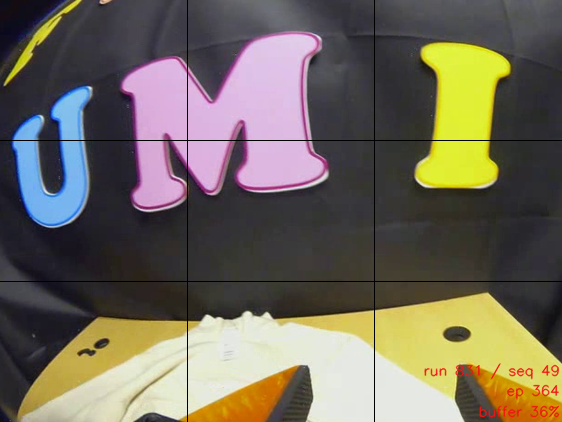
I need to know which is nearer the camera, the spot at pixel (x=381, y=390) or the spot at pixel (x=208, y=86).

the spot at pixel (x=381, y=390)

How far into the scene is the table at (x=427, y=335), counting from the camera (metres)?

about 0.441 m

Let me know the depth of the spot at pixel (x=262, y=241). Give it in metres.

about 0.543 m

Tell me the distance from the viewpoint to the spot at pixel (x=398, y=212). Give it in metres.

about 0.488 m

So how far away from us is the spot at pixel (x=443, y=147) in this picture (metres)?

about 0.443 m

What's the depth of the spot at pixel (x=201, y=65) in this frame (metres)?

about 0.454 m

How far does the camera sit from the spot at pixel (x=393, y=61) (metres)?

about 0.419 m

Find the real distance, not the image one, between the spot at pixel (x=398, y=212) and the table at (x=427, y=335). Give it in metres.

about 0.266 m

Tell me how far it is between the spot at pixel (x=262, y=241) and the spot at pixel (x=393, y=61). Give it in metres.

about 0.431 m

